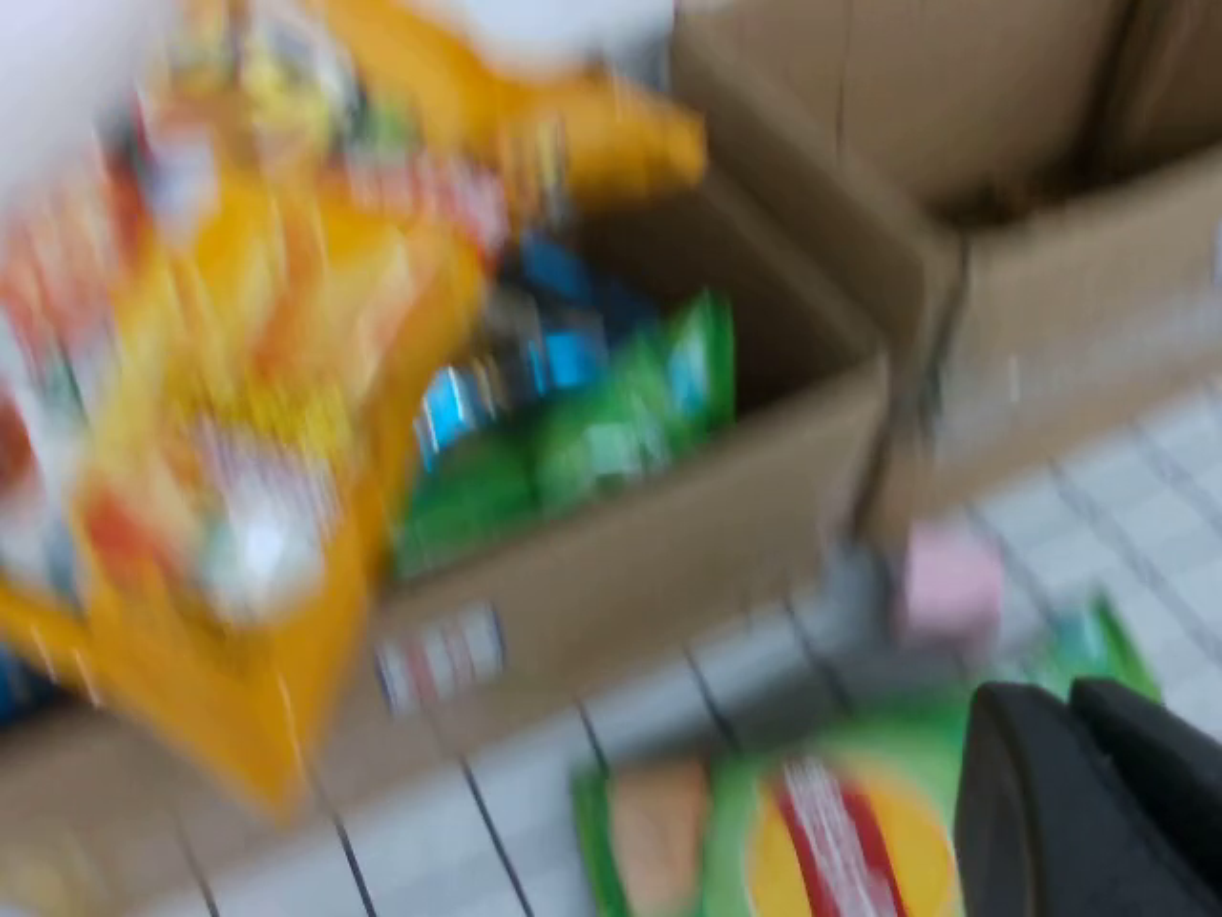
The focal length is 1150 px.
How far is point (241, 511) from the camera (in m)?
0.26
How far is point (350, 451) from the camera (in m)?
0.27
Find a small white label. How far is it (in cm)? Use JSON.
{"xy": [455, 654], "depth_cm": 37.2}
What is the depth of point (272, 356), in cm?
27.2
